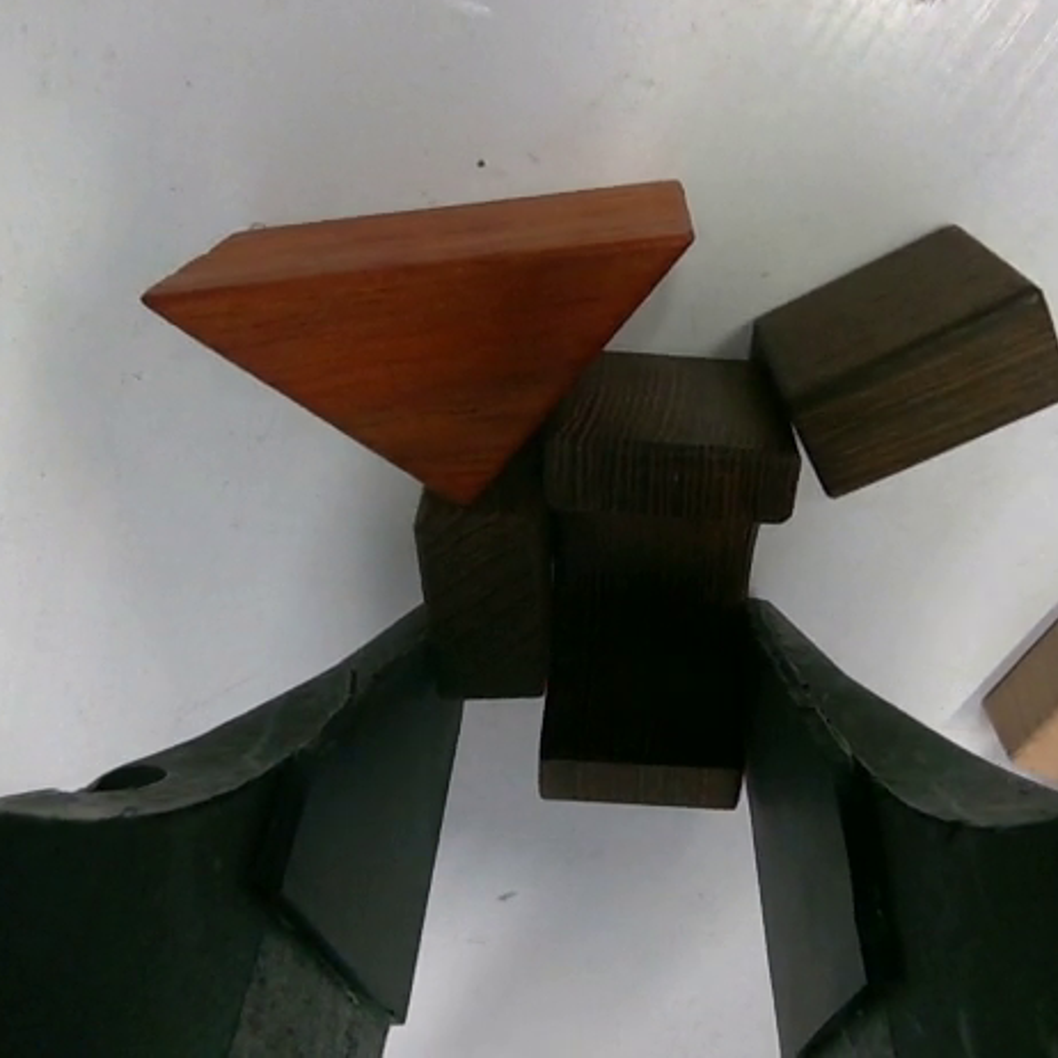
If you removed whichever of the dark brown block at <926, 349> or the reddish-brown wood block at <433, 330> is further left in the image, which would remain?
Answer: the dark brown block
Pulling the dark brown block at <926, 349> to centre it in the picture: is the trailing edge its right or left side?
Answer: right
